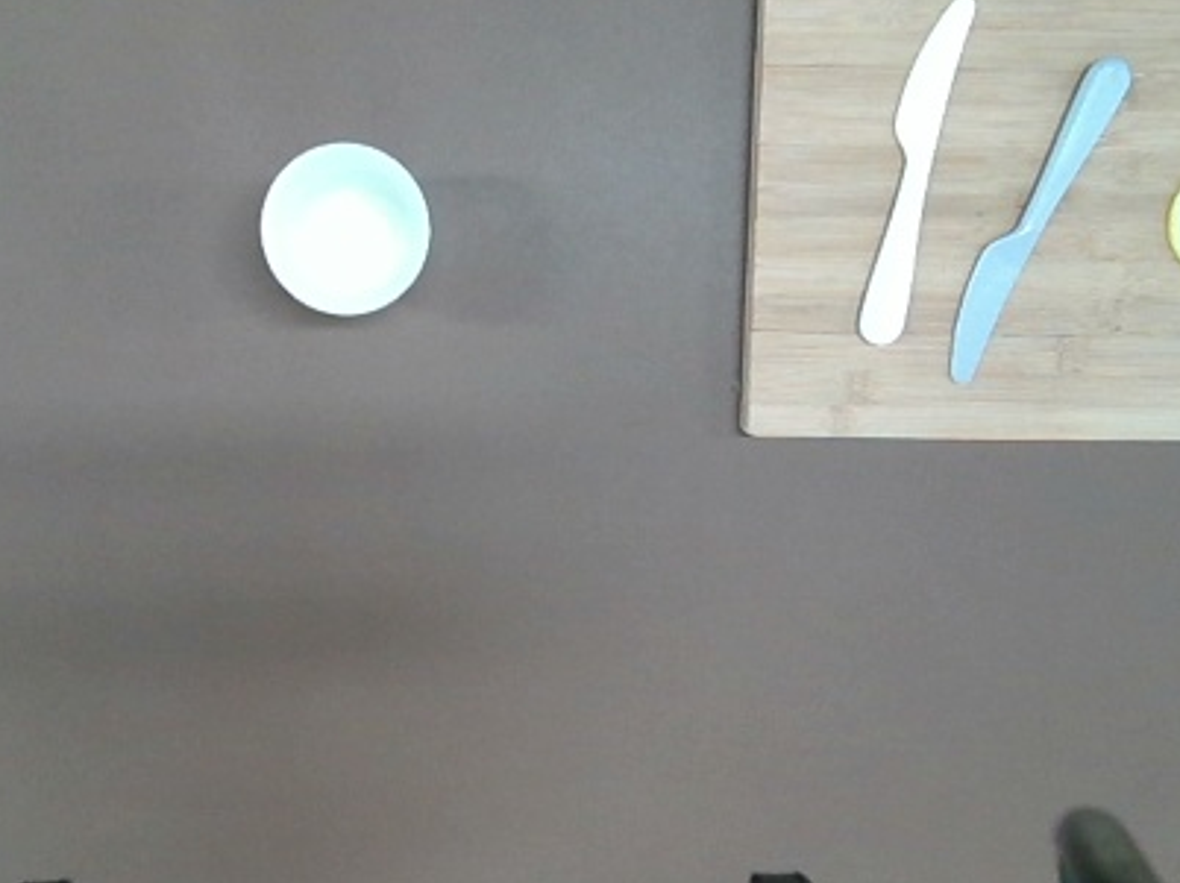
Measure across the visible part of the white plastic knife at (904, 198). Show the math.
Physical span ≈ 16.8 cm
Edges: (873, 340), (948, 3)
Apparent span = √((948 - 873)² + (340 - 3)²) = 345 px
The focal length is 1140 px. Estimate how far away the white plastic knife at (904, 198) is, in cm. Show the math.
Distance = focal length × physical span / apparent span = 1140 × 16.8 / 345 = 55.5 cm
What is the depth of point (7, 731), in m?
0.636
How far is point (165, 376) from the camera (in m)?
0.603
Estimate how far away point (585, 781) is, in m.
0.638
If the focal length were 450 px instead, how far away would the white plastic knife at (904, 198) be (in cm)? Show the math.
Distance = focal length × physical span / apparent span = 450 × 16.8 / 345 = 21.9 cm
